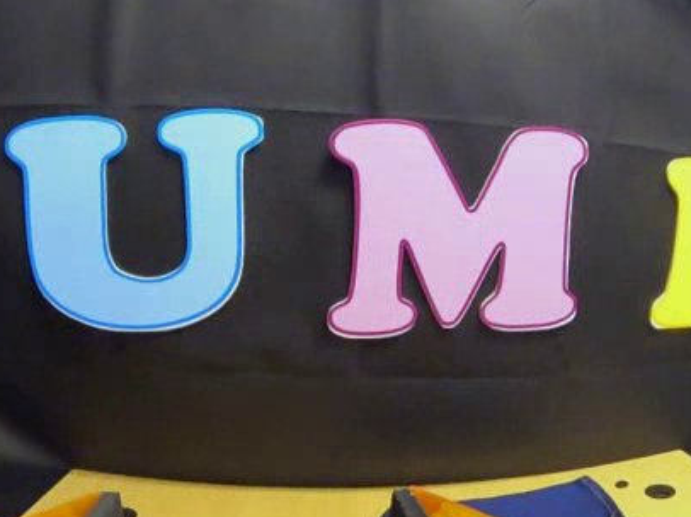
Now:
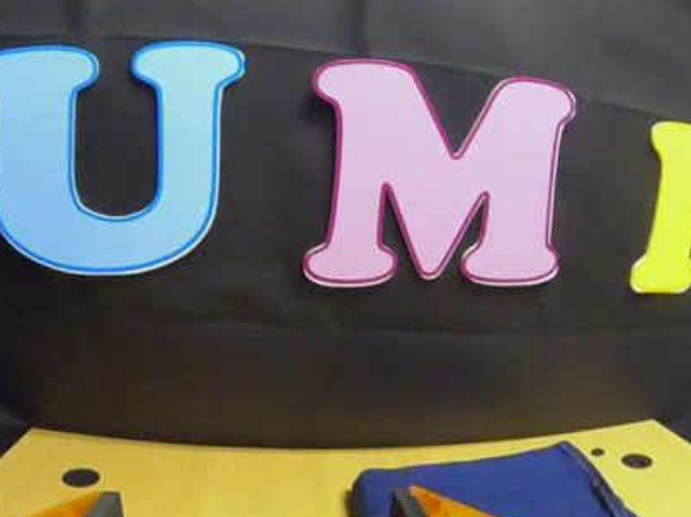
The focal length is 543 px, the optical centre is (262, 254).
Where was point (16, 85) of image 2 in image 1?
[50, 154]
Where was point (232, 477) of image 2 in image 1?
[263, 516]
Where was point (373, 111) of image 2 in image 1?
[389, 170]
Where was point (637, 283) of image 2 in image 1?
[657, 320]
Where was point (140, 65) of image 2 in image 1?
[165, 133]
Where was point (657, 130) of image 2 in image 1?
[673, 167]
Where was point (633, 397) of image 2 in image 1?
[658, 429]
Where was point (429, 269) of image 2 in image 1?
[449, 319]
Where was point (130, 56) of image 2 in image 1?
[155, 125]
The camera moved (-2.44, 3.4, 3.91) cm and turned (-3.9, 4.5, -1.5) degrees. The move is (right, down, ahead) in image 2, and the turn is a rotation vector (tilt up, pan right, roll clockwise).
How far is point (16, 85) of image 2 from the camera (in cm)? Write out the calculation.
Match in image 1: (50, 154)
Lens distortion: too large to triangulate
Estimated depth ≈ 63.4 cm
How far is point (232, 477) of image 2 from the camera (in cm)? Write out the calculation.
Match in image 1: (263, 516)
Lens distortion: too large to triangulate
Estimated depth ≈ 71.4 cm
